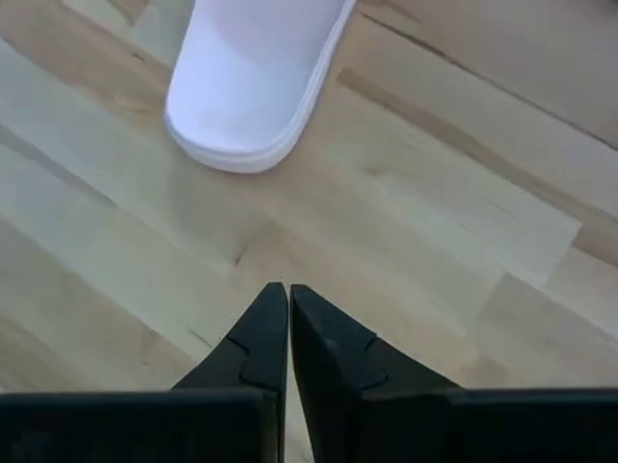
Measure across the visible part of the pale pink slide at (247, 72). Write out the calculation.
Physical span ≈ 8.7 cm
Edge pixels: (180, 51), (316, 94)
Span in the image = √((316 - 180)² + (94 - 51)²) = 143 px
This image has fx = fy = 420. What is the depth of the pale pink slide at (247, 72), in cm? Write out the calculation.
Depth = focal length · physical span / span in the image = 420 · 8.7 / 143 = 25.6 cm
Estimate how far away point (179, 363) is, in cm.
23.3
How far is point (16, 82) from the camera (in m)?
0.268
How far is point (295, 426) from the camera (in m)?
0.222
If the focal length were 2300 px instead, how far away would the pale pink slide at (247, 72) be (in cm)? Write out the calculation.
Depth = focal length · physical span / span in the image = 2300 · 8.7 / 143 = 139.9 cm
